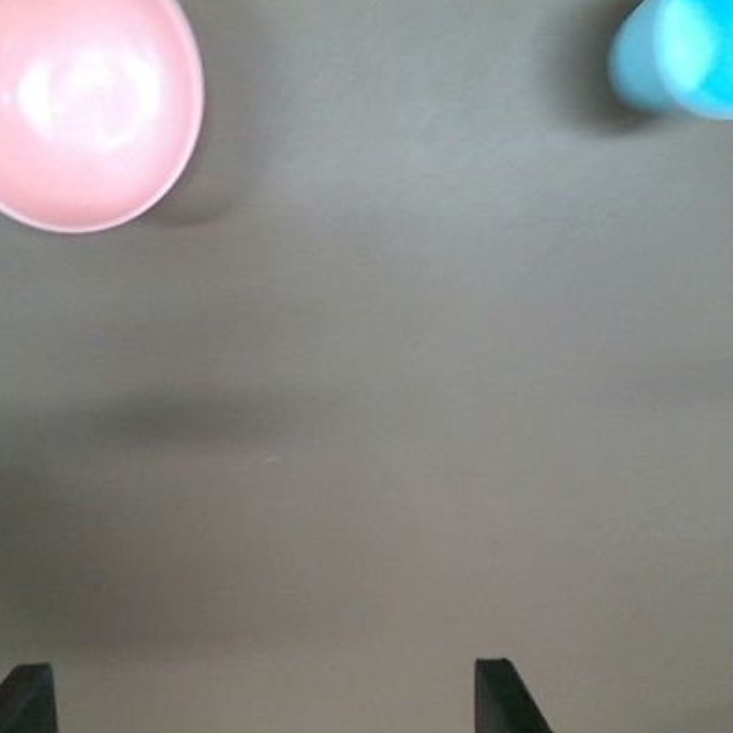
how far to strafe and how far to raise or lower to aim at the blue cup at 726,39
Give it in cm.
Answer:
22.6 centimetres right, 22.7 centimetres up
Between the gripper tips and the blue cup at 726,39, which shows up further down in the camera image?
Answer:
the gripper tips
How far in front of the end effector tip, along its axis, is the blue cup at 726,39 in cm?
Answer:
22.8 centimetres
